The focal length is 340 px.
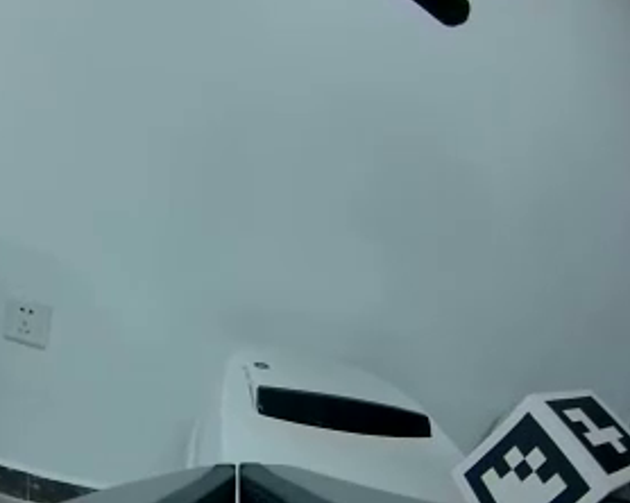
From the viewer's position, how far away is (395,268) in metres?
0.700

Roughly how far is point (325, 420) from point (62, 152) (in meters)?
0.565

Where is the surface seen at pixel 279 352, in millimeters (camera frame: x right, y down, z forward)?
(-57, 174, 573)

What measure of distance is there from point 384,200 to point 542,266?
0.541 m

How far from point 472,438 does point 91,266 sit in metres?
1.066

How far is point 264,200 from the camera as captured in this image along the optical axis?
0.584 meters

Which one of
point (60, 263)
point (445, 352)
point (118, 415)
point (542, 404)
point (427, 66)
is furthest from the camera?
point (445, 352)

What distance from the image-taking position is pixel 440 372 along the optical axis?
0.795 metres

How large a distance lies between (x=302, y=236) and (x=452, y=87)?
1.488 ft

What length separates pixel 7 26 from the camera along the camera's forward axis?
0.383 meters

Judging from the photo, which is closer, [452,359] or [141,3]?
[141,3]

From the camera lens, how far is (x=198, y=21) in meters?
0.506

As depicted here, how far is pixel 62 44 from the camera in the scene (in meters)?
0.427

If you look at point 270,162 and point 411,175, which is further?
point 411,175

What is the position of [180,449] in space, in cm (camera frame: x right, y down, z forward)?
(-26.1, 40.1, 58.0)

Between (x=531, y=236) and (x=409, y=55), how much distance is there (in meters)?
0.528

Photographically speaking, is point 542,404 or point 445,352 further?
point 445,352

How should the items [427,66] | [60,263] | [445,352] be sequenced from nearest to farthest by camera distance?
[60,263]
[427,66]
[445,352]

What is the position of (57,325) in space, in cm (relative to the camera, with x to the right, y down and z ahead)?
(-43.7, 11.7, 47.1)

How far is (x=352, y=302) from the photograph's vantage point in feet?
2.212

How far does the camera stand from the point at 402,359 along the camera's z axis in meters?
0.744

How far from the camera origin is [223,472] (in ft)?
0.293

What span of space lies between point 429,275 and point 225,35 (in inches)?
23.59
